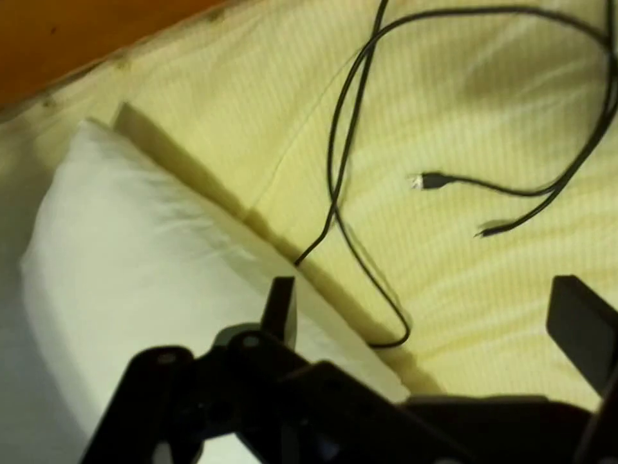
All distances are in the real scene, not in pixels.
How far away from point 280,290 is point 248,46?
1.061 ft

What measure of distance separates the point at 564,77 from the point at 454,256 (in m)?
0.185

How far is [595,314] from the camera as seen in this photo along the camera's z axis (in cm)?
12.7

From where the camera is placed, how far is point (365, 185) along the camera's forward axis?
450mm

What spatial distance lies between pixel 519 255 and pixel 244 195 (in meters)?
0.281

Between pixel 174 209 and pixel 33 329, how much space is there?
228mm

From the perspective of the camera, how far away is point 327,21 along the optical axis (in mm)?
380

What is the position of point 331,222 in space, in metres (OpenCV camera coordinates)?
(0.024, -0.010, 0.484)

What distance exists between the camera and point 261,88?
0.430 meters

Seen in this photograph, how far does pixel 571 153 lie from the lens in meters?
0.372

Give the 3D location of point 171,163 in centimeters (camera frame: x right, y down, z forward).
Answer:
(-14.4, -7.2, 50.8)

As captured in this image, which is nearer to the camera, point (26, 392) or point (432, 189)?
point (432, 189)

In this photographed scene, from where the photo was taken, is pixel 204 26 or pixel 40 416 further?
pixel 40 416

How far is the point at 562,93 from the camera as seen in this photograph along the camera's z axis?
353mm

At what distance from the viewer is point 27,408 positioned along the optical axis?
0.913 metres

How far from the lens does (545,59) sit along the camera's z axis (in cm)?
34.6
